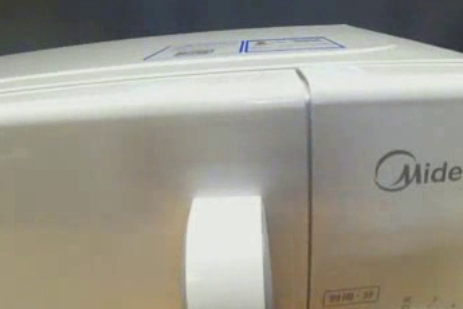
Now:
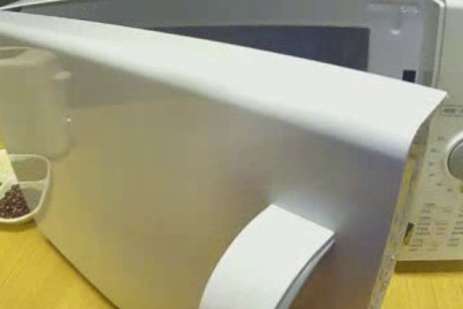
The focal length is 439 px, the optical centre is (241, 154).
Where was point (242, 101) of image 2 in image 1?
moved
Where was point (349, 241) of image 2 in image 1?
moved
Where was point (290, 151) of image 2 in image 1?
moved
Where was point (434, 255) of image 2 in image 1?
out of view
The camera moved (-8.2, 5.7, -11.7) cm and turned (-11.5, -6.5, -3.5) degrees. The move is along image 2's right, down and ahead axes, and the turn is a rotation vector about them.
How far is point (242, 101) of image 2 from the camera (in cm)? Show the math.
Match in image 1: it moved, so can't triangulate
Estimated depth ≈ 11.6 cm
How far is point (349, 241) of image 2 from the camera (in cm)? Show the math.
Match in image 1: it moved, so can't triangulate
Estimated depth ≈ 11.1 cm
